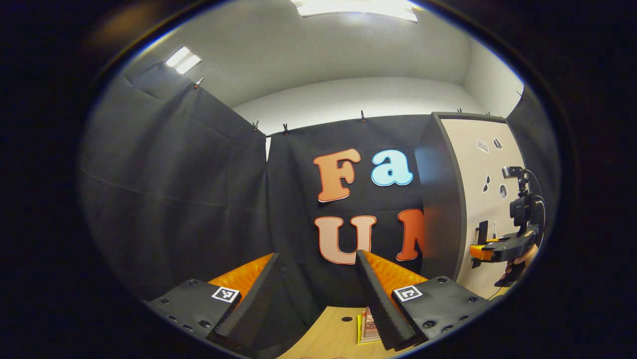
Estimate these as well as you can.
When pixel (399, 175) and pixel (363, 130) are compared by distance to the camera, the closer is pixel (399, 175).
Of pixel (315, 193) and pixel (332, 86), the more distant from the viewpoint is pixel (332, 86).
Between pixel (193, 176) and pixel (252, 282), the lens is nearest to pixel (252, 282).
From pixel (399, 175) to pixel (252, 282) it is 79.4 centimeters.
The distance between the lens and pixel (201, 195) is 48.1 centimeters.
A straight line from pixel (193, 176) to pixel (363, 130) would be 91.9 centimeters long.
